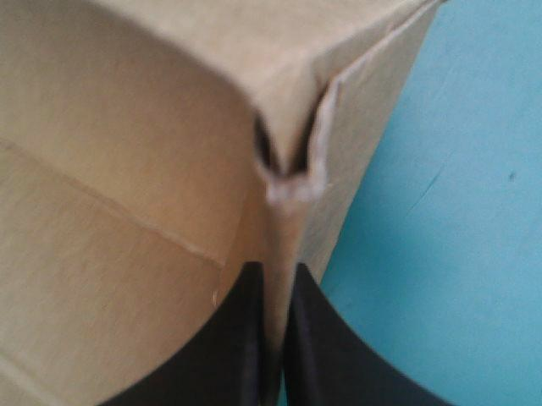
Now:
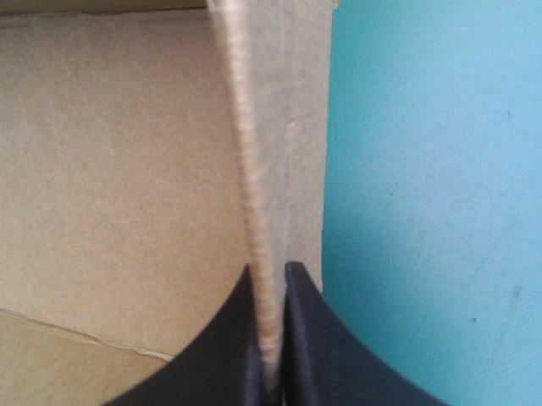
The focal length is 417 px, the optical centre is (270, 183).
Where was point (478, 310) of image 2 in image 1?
[524, 172]
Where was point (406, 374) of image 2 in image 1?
[403, 259]
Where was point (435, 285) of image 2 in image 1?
[464, 134]
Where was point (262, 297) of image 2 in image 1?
moved
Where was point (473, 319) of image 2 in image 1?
[516, 184]
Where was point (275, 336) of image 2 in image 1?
moved
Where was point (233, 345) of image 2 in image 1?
on the gripper
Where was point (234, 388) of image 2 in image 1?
on the gripper
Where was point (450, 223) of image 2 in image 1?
[503, 35]
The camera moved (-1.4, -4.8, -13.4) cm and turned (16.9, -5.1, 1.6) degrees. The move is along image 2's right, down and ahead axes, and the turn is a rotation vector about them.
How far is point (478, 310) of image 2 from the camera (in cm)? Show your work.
Same point in image 1: (524, 172)
Lens distortion: small
Without the rotation = (524, 172) rotated by (-16.9, 5.1, -1.6) degrees = (590, 293)
Disparity in x = 590 − 478 = 112 px
Pixels from centre = 590 − 270 = 320 px
Depth = (focal length × move right − pixels from centre × move ahead) ÷ disparity = (417 × (-1.4) − 320 × (-13.4)) ÷ 112 = (-583.8 − (-4288)) ÷ 112 = 3704.2 ÷ 112 = 33.1 cm
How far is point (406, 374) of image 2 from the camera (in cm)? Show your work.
Same point in image 1: (403, 259)
Lens distortion: small
Without the rotation = (403, 259) rotated by (-16.9, 5.1, -1.6) degrees = (467, 398)
Disparity in x = 467 − 406 = 61 px
Pixels from centre = 467 − 270 = 197 px
Depth = (focal length × move right − pixels from centre × move ahead) ÷ disparity = (417 × (-1.4) − 197 × (-13.4)) ÷ 61 = (-583.8 − (-2639.8)) ÷ 61 = 2056 ÷ 61 = 33.7 cm
